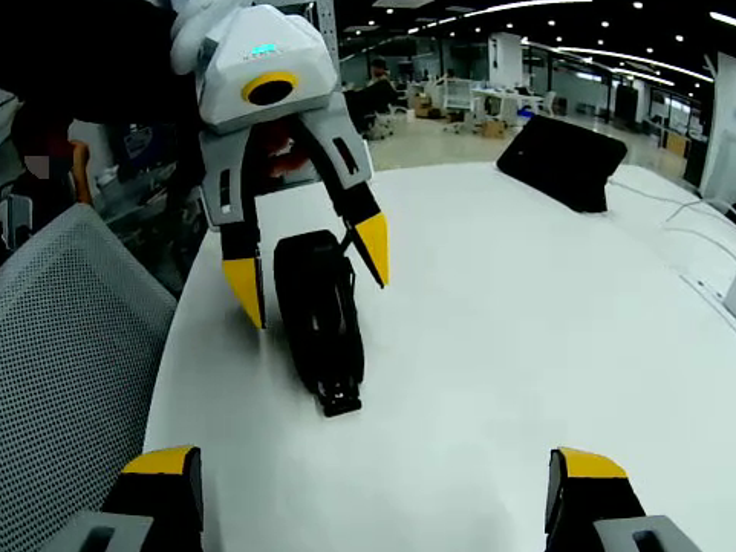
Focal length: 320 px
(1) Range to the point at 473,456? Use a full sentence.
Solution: Looking through the camera, the point at 473,456 is about 151 mm away.
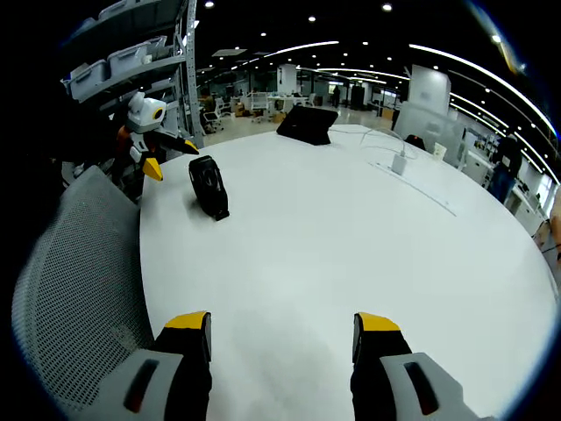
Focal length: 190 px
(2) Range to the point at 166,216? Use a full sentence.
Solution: Looking through the camera, the point at 166,216 is about 300 mm away.
